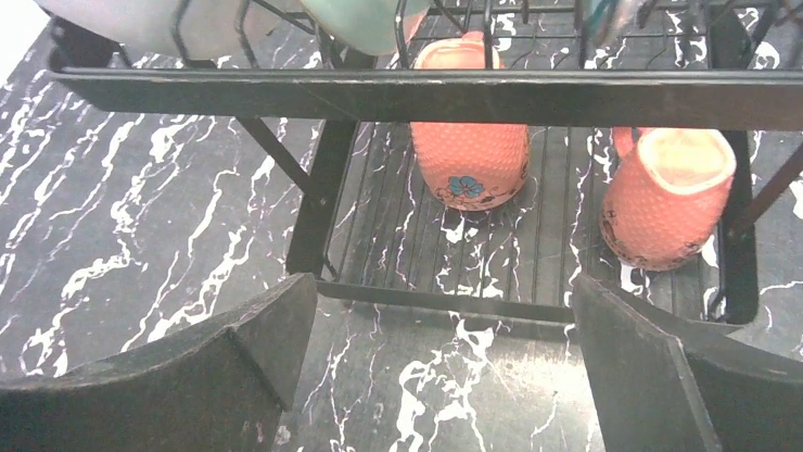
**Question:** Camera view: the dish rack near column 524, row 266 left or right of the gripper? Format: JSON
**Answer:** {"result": "right"}

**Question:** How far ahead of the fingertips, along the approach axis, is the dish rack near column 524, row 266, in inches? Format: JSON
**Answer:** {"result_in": 4.5}

